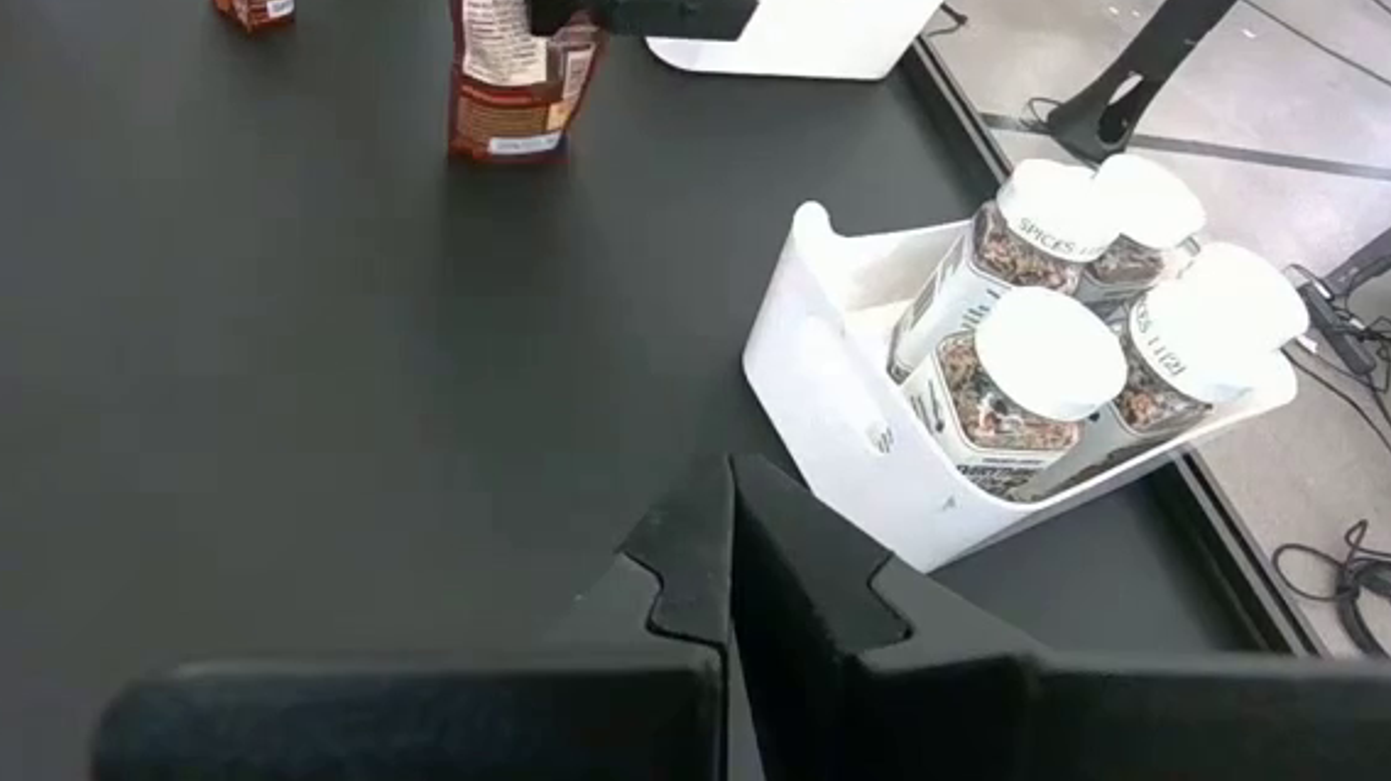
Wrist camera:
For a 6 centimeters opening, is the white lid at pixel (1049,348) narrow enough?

Yes

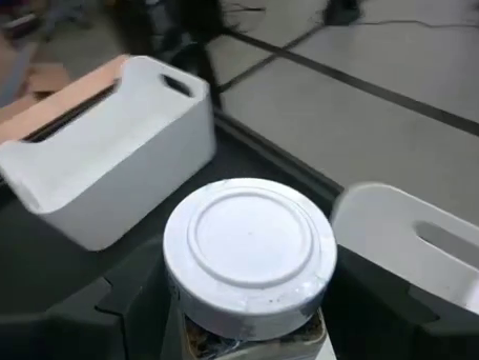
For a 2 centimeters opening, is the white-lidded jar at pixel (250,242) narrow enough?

No

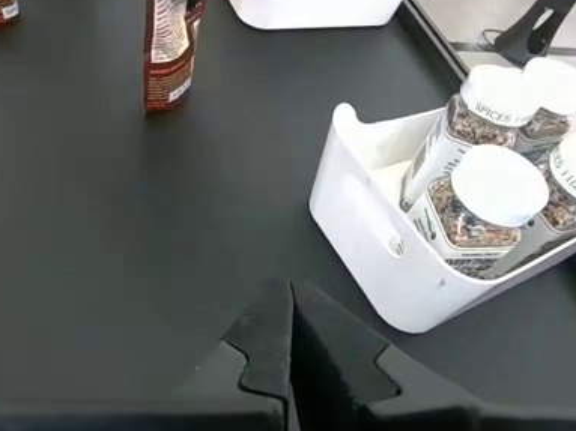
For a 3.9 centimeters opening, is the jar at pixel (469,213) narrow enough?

No

